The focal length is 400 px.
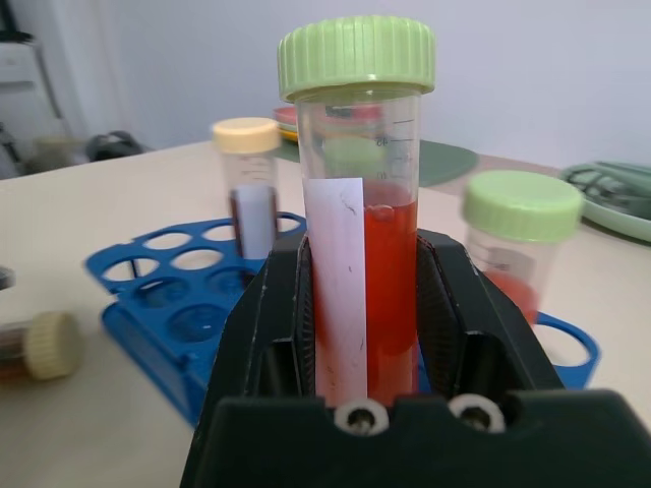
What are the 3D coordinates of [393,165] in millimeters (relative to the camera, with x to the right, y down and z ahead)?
(15, -16, 82)

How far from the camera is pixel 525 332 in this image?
0.065 m

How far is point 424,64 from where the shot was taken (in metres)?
0.077

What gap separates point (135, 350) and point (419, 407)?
0.192m

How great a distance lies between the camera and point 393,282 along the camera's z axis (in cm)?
8.7

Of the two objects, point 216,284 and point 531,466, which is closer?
point 531,466

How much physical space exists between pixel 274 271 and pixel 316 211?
0.052 ft

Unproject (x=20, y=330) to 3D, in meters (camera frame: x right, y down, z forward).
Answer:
(-0.149, 0.044, 0.199)

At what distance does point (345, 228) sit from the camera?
83mm

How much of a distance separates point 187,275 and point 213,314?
3.7cm

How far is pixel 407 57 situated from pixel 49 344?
0.693ft

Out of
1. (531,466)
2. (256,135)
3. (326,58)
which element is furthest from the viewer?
(256,135)

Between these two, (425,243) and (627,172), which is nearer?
(425,243)

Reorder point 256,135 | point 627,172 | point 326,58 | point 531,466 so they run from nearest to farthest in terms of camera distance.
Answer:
point 531,466 < point 326,58 < point 256,135 < point 627,172

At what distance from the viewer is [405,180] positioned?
8.4 centimetres

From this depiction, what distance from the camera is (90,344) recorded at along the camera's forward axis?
8.90 inches

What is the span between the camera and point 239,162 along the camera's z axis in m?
0.204

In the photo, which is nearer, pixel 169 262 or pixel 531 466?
pixel 531 466

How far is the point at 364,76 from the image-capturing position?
0.238ft

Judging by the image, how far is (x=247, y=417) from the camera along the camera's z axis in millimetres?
55

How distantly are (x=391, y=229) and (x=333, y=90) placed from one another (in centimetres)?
3.0

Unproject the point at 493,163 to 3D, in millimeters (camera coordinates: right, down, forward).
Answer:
(232, -107, 543)

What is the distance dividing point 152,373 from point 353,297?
0.155 meters
